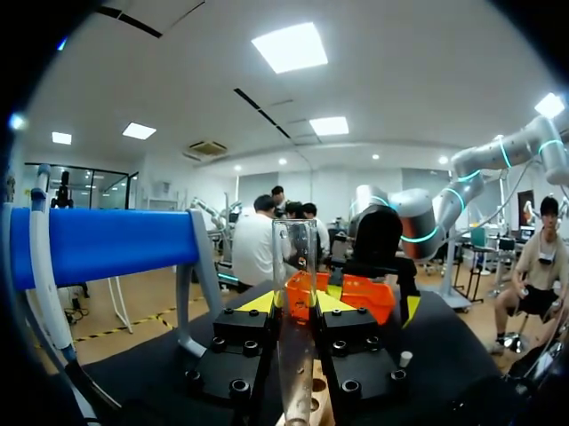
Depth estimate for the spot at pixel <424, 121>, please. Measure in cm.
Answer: Approximately 217.0 cm.
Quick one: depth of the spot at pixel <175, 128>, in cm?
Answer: 258.4 cm from the camera.
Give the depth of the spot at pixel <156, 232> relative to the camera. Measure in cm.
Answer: 17.6 cm.
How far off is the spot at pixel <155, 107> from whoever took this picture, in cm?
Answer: The depth is 182.0 cm.
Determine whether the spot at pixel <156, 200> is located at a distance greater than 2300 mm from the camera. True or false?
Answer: True.
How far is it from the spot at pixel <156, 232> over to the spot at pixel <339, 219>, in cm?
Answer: Looks like 408.4 cm.
